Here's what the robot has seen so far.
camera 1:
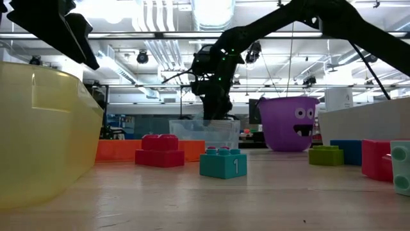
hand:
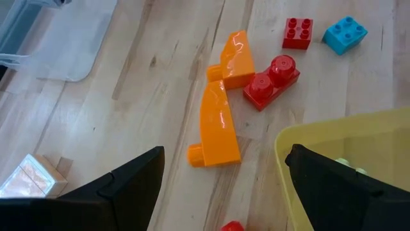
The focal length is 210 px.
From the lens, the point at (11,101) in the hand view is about 33.7 centimeters away.
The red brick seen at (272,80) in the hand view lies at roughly 23.2 centimeters from the camera.
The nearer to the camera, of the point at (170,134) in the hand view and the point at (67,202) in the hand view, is the point at (67,202) in the hand view.
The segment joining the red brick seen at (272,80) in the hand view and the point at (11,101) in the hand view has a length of 40.9 centimeters.
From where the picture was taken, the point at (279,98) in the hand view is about 25.7 centimeters away.
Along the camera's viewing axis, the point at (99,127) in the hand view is 29.2 centimeters out.
